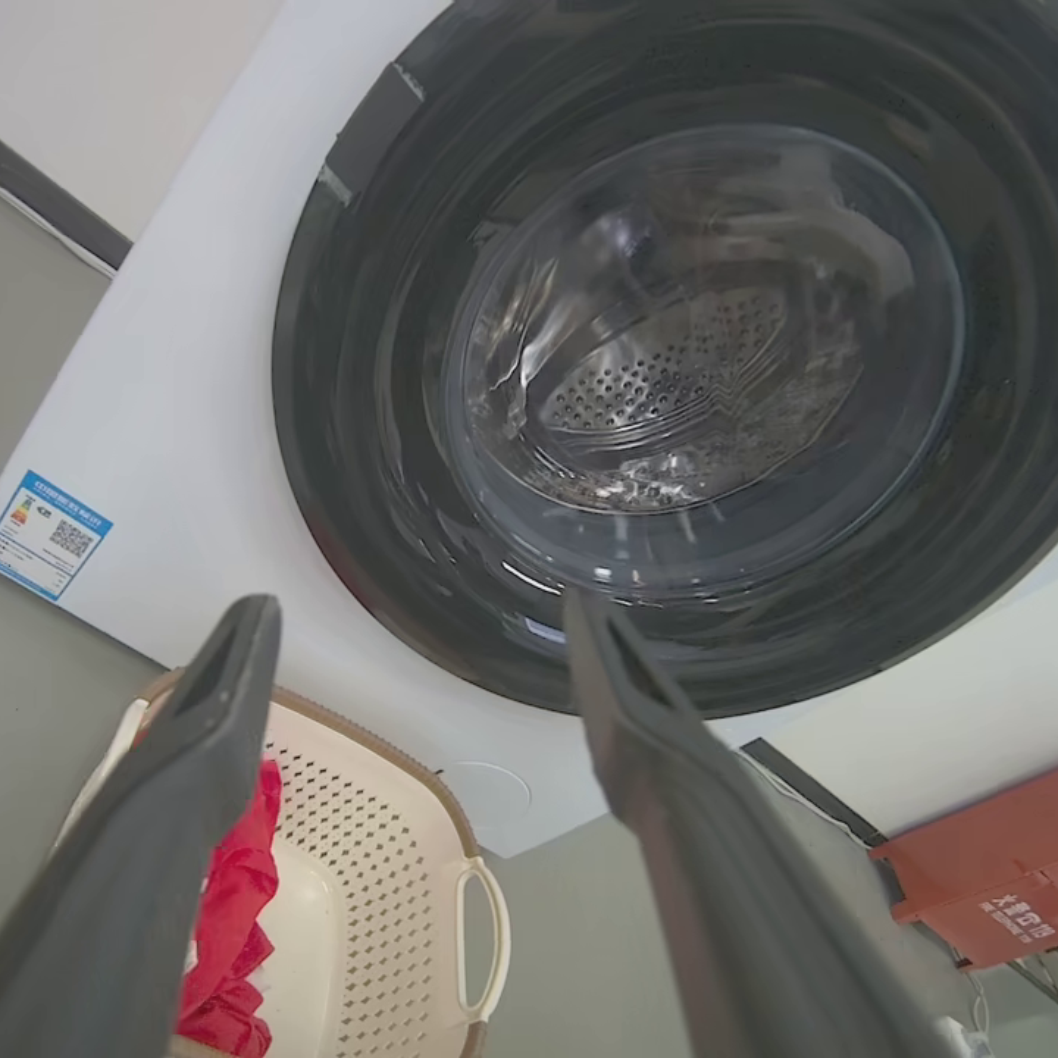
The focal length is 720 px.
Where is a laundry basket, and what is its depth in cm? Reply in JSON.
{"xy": [357, 982], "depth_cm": 54.3}
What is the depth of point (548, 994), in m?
0.701
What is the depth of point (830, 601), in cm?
48.1
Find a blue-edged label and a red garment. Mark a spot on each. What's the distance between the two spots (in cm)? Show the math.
Blue-edged label: pixel (52, 531), depth ~ 53.6 cm
Red garment: pixel (240, 957), depth ~ 46.0 cm
Offset in the image plane ~ 31.6 cm
Depth offset = 53.6 - 46.0 = 7.6 cm
Distance = sqrt(offset in the image plane**2 + depth offset**2) = sqrt(31.6**2 + 7.6**2) = 32.5 cm
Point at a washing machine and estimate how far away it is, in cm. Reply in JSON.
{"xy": [744, 313], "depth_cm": 43.7}
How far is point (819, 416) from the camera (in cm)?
46.5
